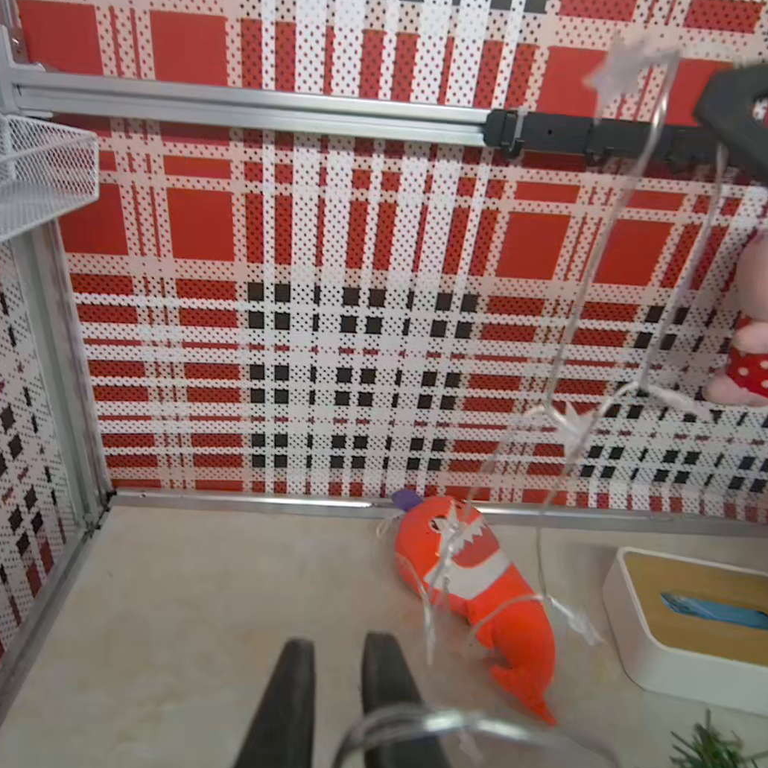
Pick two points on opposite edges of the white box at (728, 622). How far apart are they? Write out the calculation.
Actual span ≈ 14.5 cm
Opposite edges: (711, 703), (741, 567)
Span in pixels = √((741 − 711)² + (703 − 567)²) = 139 px
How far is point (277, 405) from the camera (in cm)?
65.9
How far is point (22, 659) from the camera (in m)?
0.500
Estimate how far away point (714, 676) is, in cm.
47.4
